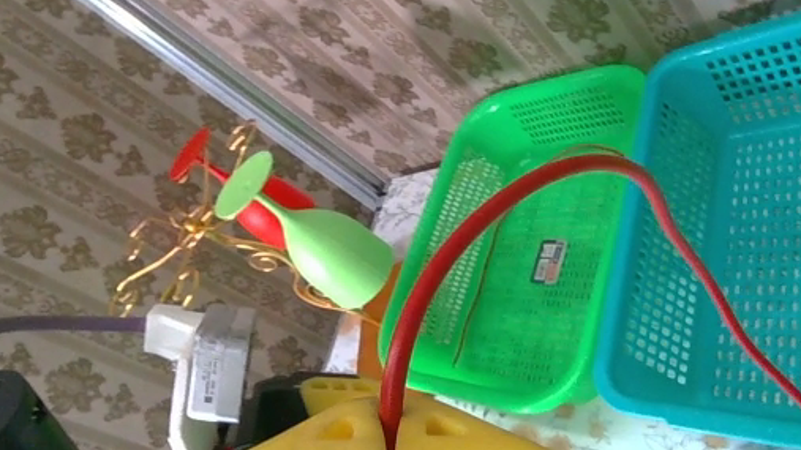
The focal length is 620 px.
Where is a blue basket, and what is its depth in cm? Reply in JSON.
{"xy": [760, 138], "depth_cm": 59.4}
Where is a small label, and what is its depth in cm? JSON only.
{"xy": [553, 248], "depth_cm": 70.5}
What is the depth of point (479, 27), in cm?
69.8
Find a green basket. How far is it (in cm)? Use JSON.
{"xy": [507, 337], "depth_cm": 68.9}
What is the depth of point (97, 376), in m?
0.767
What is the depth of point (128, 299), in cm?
79.6
